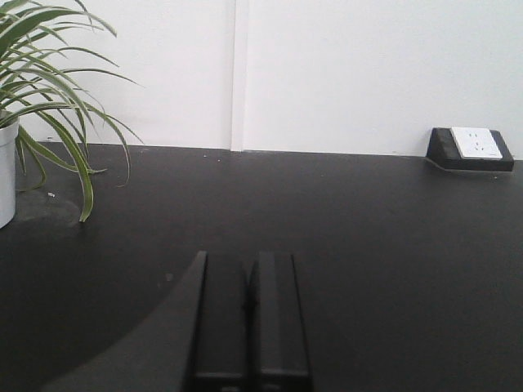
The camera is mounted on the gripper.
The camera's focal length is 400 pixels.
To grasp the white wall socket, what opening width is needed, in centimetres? Around 8.8 centimetres.
